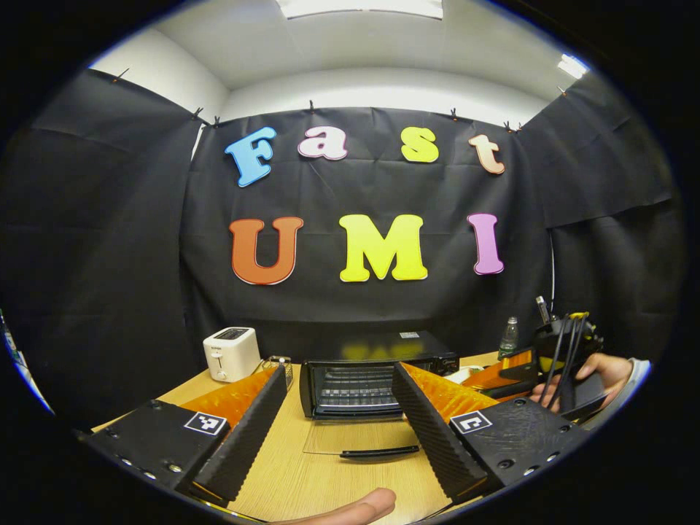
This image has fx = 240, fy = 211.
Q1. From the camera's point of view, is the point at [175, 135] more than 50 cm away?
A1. Yes

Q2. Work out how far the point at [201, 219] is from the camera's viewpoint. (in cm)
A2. 85.1 cm

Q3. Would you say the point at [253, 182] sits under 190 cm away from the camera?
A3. Yes

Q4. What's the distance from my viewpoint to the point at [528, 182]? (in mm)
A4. 907 mm

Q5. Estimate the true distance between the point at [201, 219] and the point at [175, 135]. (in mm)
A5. 529 mm

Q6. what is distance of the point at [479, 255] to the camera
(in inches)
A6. 34.5 in

